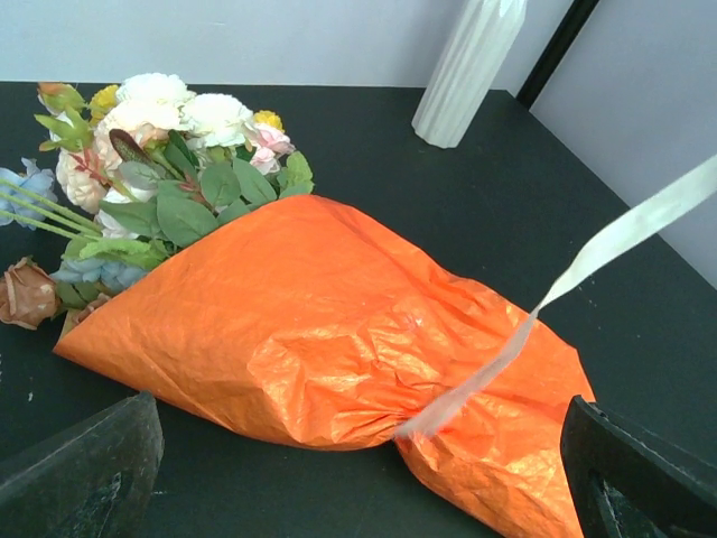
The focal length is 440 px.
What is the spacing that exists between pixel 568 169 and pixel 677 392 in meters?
0.409

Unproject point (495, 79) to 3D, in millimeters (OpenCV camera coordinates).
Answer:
(264, -379, 858)

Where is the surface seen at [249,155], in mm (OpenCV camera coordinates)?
(-104, -109, 409)

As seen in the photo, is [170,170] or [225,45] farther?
[225,45]

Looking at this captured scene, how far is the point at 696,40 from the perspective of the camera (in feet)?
2.186

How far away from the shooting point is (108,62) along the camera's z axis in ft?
1.728

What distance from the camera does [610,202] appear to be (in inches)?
28.51

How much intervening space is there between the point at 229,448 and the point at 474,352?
0.201 metres

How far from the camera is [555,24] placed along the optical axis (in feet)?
2.645

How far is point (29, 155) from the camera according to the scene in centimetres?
42.9

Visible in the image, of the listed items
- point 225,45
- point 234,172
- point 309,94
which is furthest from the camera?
point 309,94

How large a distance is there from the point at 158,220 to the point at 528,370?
0.996 feet

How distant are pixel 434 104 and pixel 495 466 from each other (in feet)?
1.652

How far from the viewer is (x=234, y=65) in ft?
1.971

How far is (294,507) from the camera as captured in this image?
303 millimetres

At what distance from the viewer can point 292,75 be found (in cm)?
65.2

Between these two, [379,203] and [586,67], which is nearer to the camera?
[379,203]

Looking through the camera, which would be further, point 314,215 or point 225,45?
point 225,45

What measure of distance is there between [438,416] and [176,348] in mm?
178

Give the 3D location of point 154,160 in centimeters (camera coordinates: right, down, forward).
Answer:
(-15.3, -8.3, 32.5)

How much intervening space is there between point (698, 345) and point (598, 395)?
0.212 meters

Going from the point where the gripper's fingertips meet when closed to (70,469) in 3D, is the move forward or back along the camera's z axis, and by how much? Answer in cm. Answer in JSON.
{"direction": "back", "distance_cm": 2.9}

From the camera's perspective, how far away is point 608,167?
81.2 centimetres

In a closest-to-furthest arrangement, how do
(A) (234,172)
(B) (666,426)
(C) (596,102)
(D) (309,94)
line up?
1. (A) (234,172)
2. (B) (666,426)
3. (D) (309,94)
4. (C) (596,102)

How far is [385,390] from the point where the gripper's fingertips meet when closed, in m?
0.228

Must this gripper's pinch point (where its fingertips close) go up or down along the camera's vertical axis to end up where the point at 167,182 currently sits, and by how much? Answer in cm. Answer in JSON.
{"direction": "up", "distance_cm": 10.0}

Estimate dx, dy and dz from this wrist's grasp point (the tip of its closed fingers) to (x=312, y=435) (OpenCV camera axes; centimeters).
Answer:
(-3.3, 7.4, 19.5)
